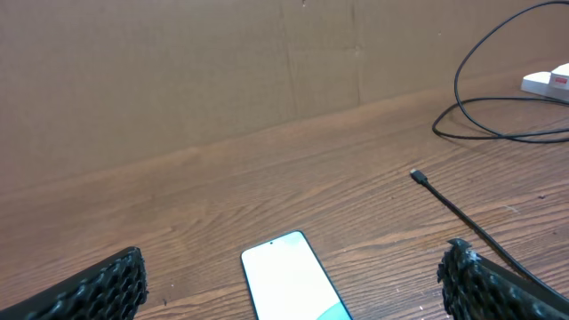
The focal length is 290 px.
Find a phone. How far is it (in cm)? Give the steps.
Pixel: (293, 292)
Endpoints: (253, 302), (325, 274)
Apparent size = √((325 − 253)² + (302 − 274)²) = 77 px
True size ≈ 7.2 cm
Depth = focal length × true size / apparent size = 290 × 7.2 / 77 = 27.1 cm
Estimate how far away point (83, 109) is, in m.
0.544
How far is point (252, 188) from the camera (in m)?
0.439
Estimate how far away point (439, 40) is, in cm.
63.3
